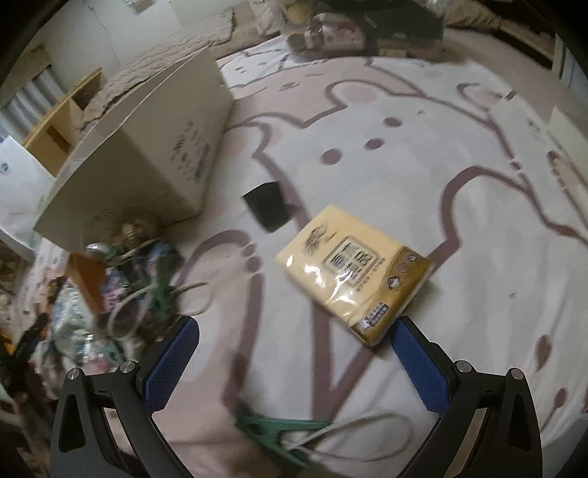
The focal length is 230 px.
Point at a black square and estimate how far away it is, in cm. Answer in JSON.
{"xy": [268, 206], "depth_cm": 16.6}
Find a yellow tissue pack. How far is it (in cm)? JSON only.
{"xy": [353, 276], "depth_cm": 11.1}
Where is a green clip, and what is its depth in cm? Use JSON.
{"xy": [279, 430], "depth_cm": 9.2}
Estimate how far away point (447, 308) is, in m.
0.109
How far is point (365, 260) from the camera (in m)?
0.112
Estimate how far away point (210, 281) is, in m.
0.163
